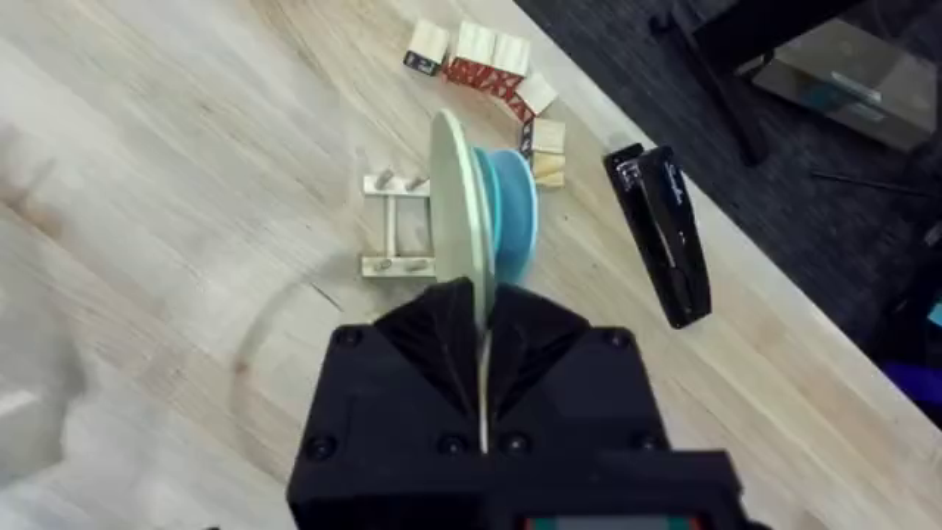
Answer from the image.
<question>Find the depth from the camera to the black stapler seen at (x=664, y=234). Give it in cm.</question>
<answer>49.5</answer>
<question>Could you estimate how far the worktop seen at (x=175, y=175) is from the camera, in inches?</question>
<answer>16.4</answer>
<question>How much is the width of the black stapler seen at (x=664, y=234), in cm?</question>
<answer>6.2</answer>
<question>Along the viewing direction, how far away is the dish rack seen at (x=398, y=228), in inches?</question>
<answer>18.2</answer>
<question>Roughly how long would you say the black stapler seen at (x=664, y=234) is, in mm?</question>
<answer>175</answer>
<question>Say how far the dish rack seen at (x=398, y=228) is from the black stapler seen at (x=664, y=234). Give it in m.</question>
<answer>0.242</answer>
